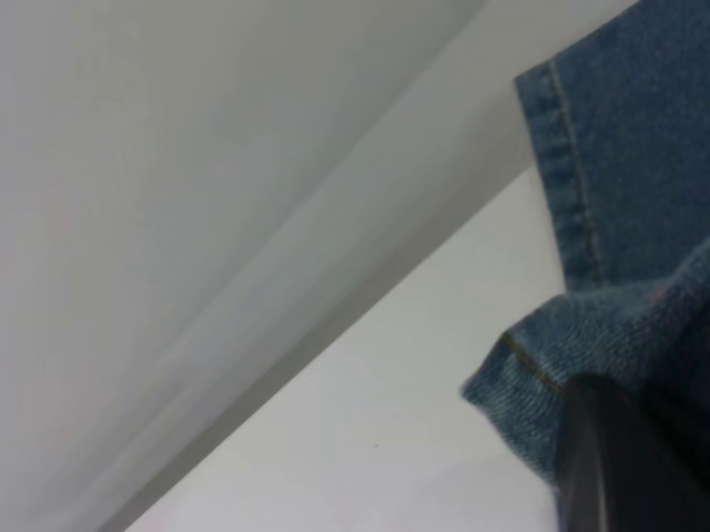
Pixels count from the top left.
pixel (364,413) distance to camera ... 326mm
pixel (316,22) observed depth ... 280mm
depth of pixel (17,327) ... 317mm
